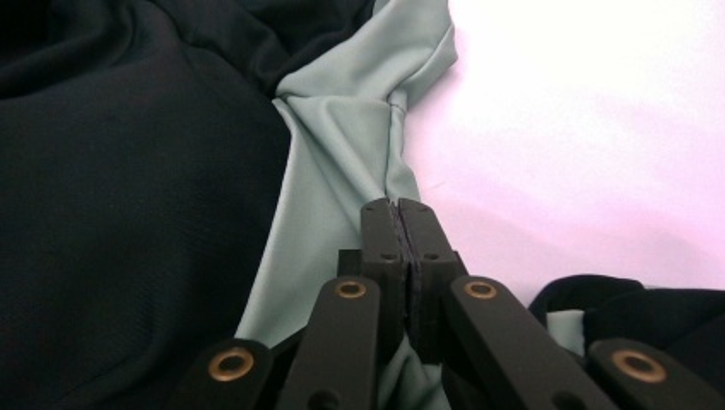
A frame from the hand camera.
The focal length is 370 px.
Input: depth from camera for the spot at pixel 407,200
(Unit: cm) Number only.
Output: 10.0
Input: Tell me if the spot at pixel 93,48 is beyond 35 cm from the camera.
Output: No
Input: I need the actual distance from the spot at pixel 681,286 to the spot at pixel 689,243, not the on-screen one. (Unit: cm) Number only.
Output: 1.6
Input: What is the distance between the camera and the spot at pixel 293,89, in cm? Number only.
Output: 13.4
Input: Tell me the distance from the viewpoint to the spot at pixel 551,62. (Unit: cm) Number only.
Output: 15.7
